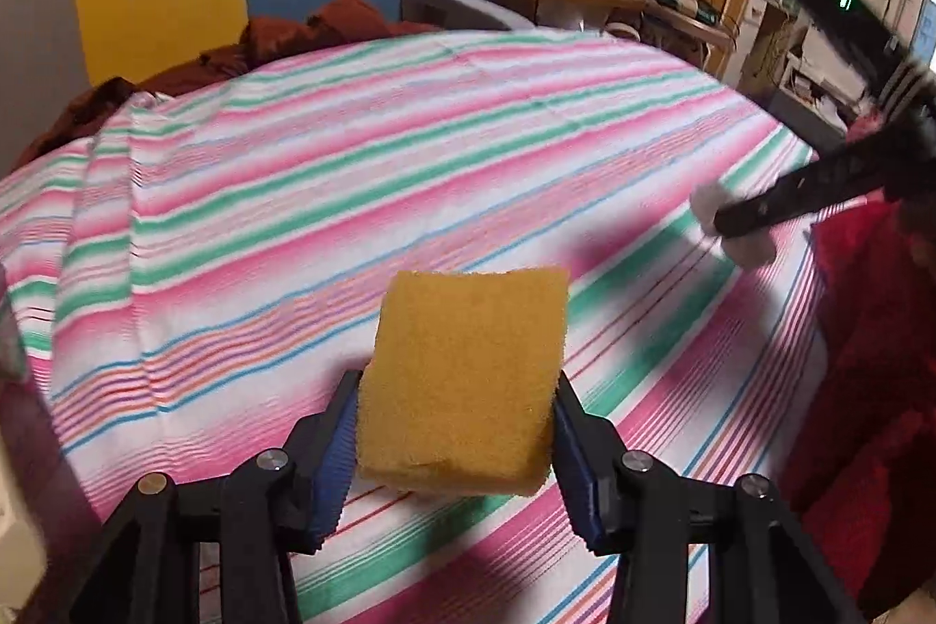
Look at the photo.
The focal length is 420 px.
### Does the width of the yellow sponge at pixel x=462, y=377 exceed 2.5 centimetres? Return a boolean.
True

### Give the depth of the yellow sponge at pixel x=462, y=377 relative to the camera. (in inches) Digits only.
4.4

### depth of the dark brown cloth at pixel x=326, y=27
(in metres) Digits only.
0.437

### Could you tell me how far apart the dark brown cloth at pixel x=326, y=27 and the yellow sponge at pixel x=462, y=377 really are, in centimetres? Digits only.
48.2

